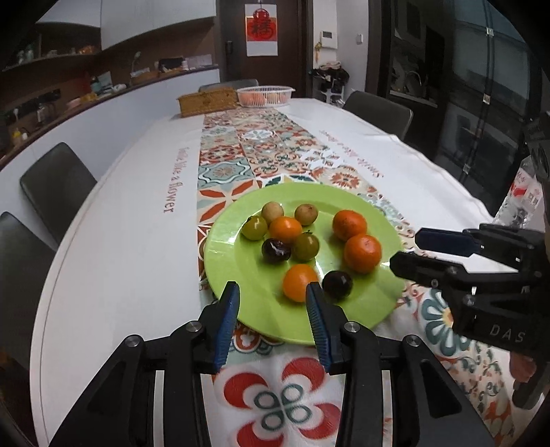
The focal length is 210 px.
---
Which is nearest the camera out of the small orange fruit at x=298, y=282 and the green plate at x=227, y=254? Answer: The small orange fruit is the nearer one.
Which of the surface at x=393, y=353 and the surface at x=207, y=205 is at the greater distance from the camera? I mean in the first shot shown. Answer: The more distant is the surface at x=207, y=205.
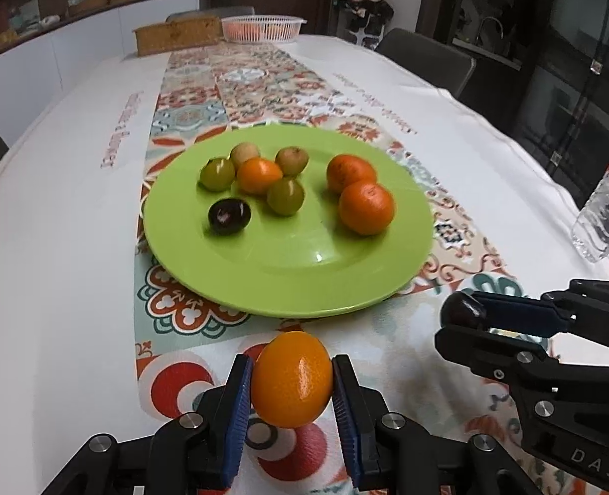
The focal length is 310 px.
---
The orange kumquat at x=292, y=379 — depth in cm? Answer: The depth is 9.8 centimeters.
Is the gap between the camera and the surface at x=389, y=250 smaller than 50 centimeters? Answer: Yes
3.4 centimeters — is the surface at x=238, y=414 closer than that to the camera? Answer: No
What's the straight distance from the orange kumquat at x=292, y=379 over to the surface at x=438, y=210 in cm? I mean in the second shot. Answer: Somewhere around 22.5 centimeters.
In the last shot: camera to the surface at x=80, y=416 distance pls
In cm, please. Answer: 11.8 centimeters, roughly.
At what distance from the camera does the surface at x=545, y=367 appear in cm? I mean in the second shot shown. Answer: Maybe 8.1 centimeters.
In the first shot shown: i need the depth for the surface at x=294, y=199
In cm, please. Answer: 27.8 centimeters, roughly.
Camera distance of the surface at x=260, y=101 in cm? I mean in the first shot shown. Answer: Somewhere near 78.5 centimeters.
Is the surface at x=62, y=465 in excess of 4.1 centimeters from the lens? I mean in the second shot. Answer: Yes
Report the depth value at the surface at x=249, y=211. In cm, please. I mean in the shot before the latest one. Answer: Roughly 25.8 centimeters from the viewpoint.
